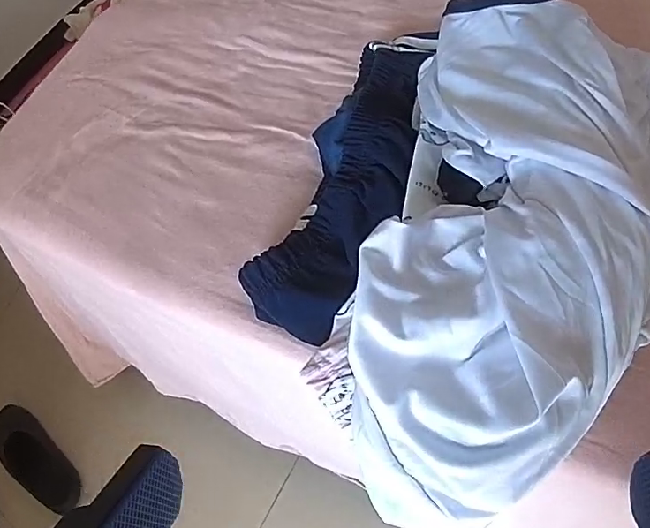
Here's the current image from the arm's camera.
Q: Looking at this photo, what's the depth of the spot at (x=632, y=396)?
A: 10.6in
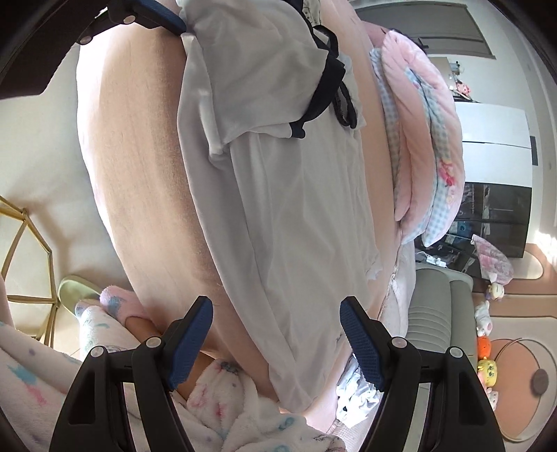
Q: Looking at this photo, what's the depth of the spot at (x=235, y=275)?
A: 5.4in
